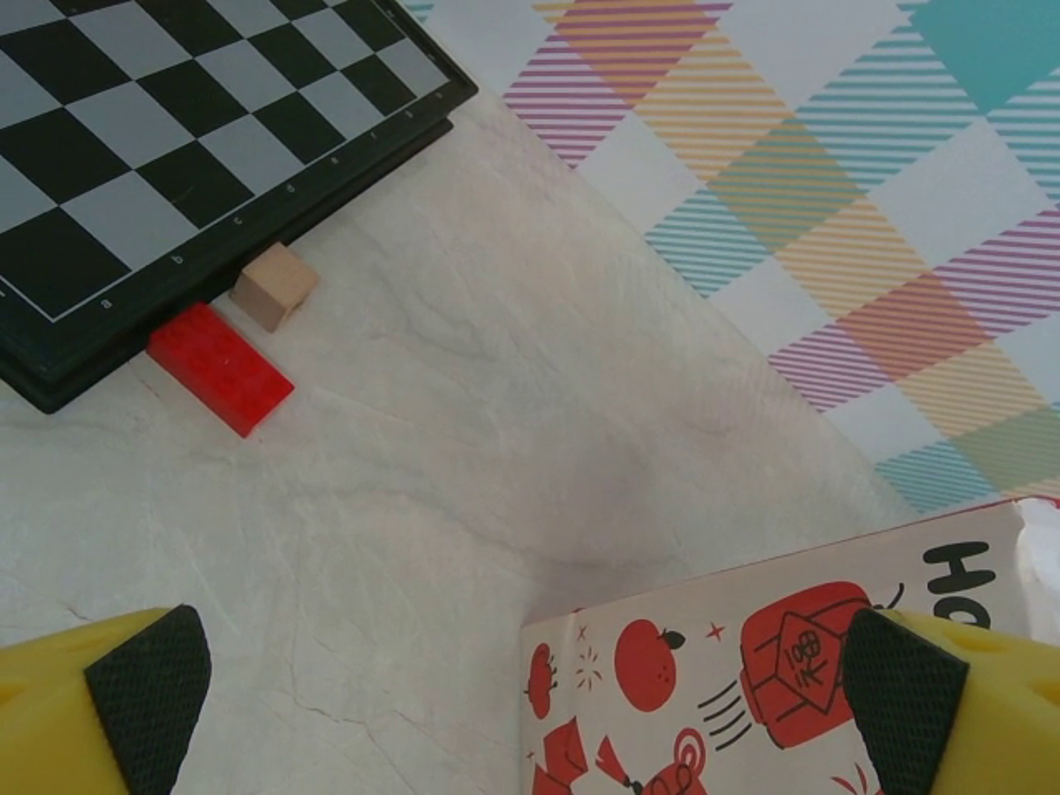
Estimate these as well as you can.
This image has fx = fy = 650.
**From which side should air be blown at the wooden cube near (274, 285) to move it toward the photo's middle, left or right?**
left

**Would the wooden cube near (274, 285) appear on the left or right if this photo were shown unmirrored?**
left

